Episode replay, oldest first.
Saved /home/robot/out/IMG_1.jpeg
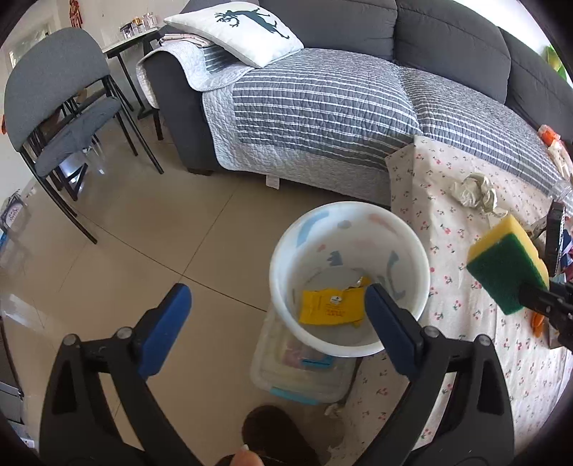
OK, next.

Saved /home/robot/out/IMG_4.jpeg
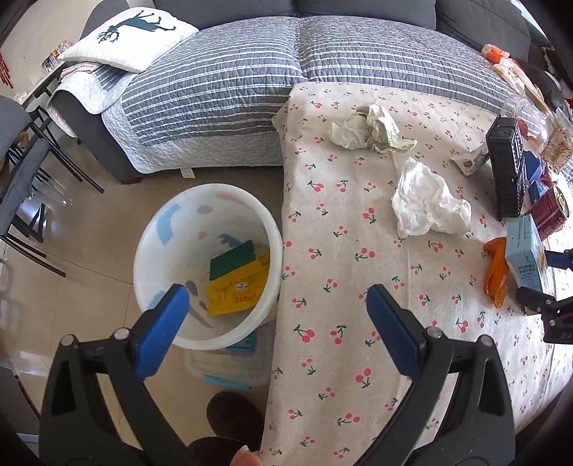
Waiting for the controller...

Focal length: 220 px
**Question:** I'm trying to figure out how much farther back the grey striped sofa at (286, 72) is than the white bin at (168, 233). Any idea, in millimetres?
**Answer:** 59

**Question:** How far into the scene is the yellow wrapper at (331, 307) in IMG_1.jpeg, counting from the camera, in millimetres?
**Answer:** 353

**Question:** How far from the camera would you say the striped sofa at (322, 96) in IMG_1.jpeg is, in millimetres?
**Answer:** 414

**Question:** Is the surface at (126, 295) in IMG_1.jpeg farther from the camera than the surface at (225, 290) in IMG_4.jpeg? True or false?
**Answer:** true

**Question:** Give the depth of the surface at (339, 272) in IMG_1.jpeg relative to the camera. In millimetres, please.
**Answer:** 406

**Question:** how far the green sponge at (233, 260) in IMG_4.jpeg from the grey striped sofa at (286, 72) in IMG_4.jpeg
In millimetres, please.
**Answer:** 354

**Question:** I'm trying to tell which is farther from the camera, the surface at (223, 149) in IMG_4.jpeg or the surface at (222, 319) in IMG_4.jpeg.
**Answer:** surface at (223, 149) in IMG_4.jpeg

